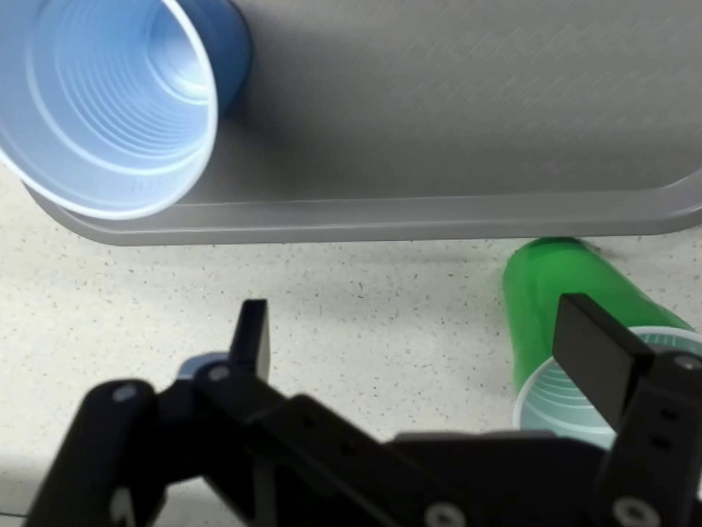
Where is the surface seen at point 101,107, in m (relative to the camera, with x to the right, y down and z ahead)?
(-0.112, -0.070, 0.232)

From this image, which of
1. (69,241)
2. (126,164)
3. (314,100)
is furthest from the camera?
(69,241)

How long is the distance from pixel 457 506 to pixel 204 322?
320 millimetres

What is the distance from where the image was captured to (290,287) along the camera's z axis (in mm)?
352

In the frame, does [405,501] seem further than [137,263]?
No

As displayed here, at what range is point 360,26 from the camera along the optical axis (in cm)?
27.1

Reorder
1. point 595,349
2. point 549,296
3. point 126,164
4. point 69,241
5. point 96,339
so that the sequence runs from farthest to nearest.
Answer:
point 96,339 > point 69,241 > point 549,296 > point 126,164 > point 595,349

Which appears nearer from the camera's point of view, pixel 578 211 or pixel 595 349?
pixel 595 349

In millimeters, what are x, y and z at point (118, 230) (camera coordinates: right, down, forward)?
(-144, -21, 320)

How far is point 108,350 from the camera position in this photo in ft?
1.272

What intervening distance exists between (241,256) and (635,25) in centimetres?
24.7

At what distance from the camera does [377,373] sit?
0.383 m

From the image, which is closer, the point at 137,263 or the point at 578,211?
the point at 578,211

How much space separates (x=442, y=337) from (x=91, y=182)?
0.794 ft

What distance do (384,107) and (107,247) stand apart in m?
0.202

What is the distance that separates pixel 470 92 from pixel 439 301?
0.132 m

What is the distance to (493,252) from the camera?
333 mm

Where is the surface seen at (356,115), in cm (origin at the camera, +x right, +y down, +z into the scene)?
(0.3, -8.1, 29.2)

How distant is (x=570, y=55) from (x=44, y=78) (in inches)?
9.59

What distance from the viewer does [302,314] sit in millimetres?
362

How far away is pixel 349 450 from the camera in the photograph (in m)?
0.085

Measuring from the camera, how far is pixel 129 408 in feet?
0.320

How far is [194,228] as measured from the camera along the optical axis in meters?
0.317
